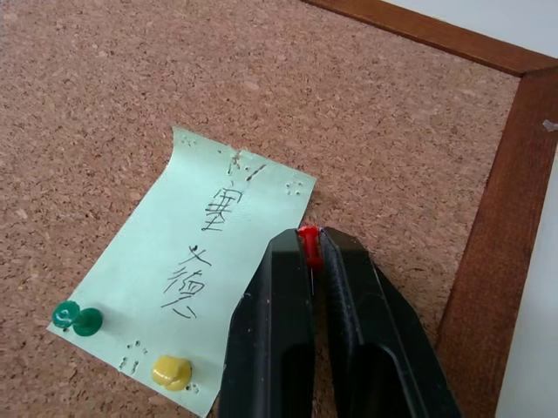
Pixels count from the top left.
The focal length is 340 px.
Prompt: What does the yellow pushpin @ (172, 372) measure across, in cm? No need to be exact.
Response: 1 cm

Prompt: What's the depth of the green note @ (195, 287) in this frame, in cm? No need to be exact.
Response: 10 cm

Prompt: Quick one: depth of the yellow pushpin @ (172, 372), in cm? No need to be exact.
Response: 9 cm

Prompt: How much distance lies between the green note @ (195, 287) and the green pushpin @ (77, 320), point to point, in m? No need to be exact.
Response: 0.03 m

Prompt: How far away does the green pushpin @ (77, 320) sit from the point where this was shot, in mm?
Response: 86 mm

